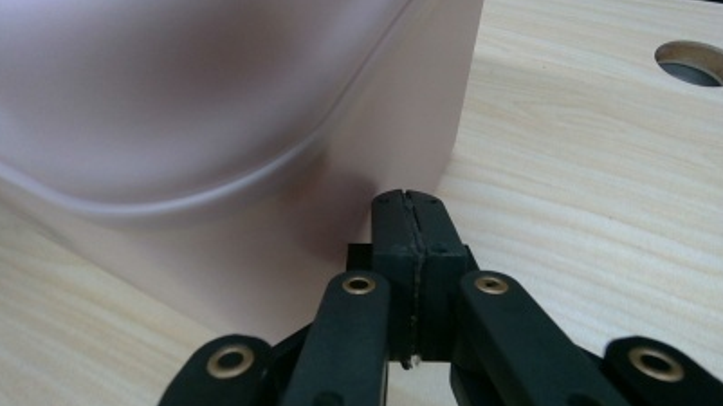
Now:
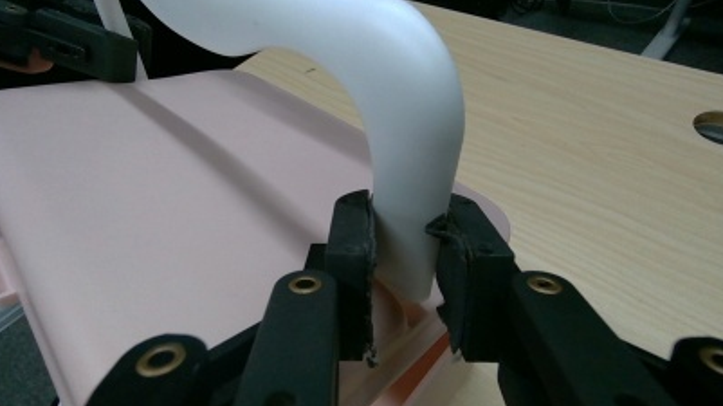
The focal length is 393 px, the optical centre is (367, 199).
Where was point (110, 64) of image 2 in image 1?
moved
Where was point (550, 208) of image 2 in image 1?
[490, 221]
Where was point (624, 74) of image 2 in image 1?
[548, 3]
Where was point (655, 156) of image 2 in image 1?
[623, 112]
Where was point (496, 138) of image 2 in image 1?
hidden
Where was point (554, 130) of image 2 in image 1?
[471, 88]
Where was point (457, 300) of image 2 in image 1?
on the gripper
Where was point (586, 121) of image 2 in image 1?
[515, 70]
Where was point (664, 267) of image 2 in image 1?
[700, 308]
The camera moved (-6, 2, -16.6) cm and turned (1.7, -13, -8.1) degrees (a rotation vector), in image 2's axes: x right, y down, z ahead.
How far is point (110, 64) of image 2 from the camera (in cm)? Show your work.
Match in image 1: it moved, so can't triangulate
Estimated depth ≈ 19.1 cm
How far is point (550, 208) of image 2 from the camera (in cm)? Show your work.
Match in image 1: (490, 221)
Lens distortion: small
Corrected for the turn = (490, 221) rotated by (-1.7, 13, 8.1) degrees = (592, 261)
Parallax in y = 261 - 208 = 53 px
Pixels from centre = 261 - 199 = 62 px
Depth = (focal length * move down - pixels from centre * move ahead) / parallax = (393 * 2 - 62 * (-16.6)) / 53 = (786 - (-1029.2)) / 53 = 1815.2 / 53 = 34.2 cm
